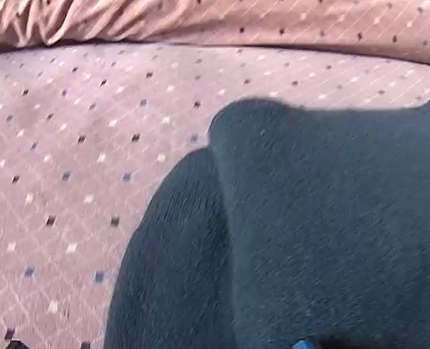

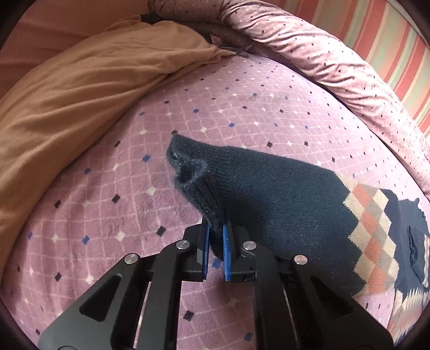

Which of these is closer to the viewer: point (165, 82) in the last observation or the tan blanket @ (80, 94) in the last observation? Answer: the tan blanket @ (80, 94) in the last observation
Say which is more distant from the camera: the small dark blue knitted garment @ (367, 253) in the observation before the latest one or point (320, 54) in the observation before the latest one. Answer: point (320, 54) in the observation before the latest one
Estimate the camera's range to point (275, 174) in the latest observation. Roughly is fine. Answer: 0.16 m
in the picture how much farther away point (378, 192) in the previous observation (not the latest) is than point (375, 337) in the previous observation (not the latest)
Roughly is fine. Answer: 0.05 m
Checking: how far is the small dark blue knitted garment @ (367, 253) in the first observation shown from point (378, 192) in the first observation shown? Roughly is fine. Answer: 0.04 m
